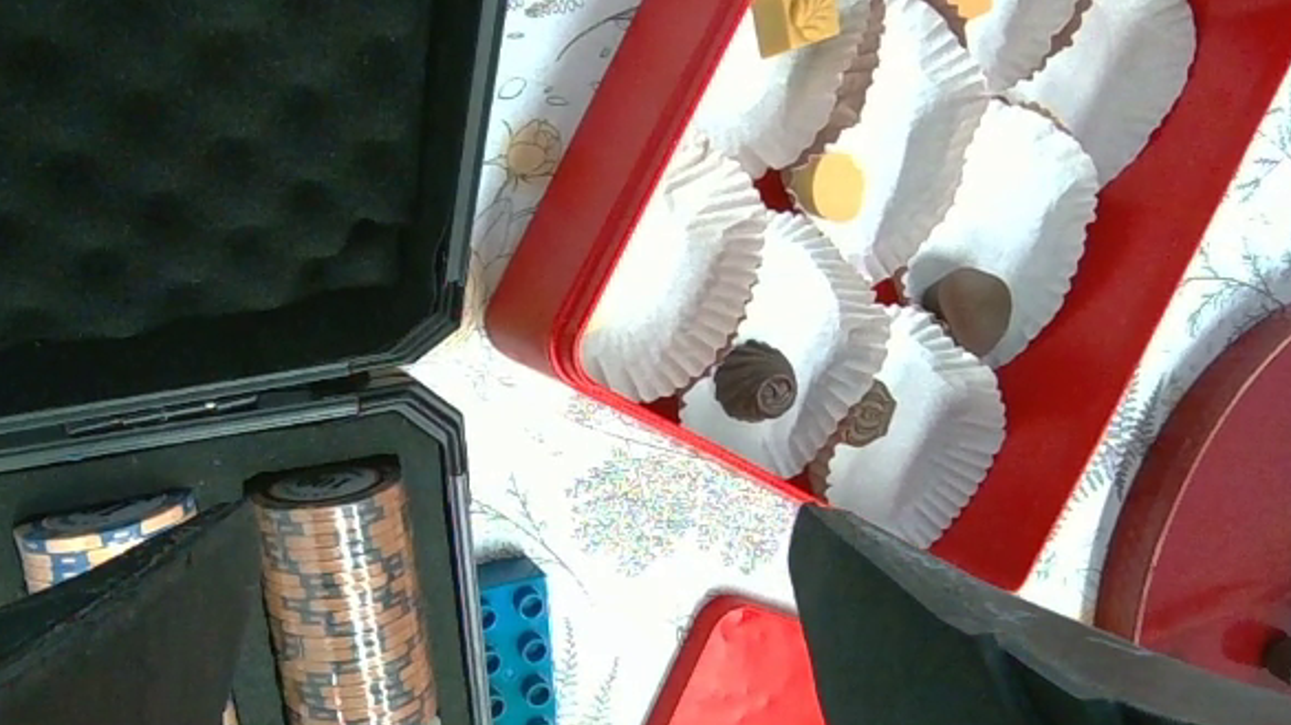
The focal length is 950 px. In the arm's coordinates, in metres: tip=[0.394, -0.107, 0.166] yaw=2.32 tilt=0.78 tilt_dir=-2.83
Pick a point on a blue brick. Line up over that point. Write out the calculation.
Blue brick: pixel (512, 582)
Spot straight below the gripper: (378, 416)
Offset right in the image ≈ 0.050 m
Offset up in the image ≈ -0.064 m
Image right, in the arm's axes = (cos(yaw), sin(yaw)) = (cos(2.32), sin(2.32)) = (-0.681, 0.732)
Image up, in the arm's axes = (-sin(yaw), cos(yaw)) = (-0.732, -0.681)
Move = offset right × image right + offset up × image up = 0.050 × (-0.681, 0.732) + (-0.064) × (-0.732, -0.681) = (0.013, 0.080) m
Goal = tip + move = (0.394, -0.107) + (0.013, 0.080) = (0.407, -0.027) m
Distance to move = √(0.013² + 0.080²) = 0.081 m
Lined up to begin with (within 0.02 m)? 0.081 ≥ 0.02, so no
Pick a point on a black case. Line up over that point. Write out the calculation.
Black case: pixel (38, 212)
Spot straight below the gripper: (378, 416)
Offset right in the image ≈ -0.072 m
Offset up in the image ≈ 0.050 m
Image right, in the arm's axes = (cos(yaw), sin(yaw)) = (cos(2.32), sin(2.32)) = (-0.681, 0.732)
Image up, in the arm's axes = (-sin(yaw), cos(yaw)) = (-0.732, -0.681)
Move = offset right × image right + offset up × image up = -0.072 × (-0.681, 0.732) + 0.050 × (-0.732, -0.681) = (0.012, -0.087) m
Goal = tip + move = (0.394, -0.107) + (0.012, -0.087) = (0.406, -0.194) m
Distance to move = √(0.012² + (-0.087)²) = 0.088 m
Lined up to begin with (within 0.02 m)? 0.088 ≥ 0.02, so no
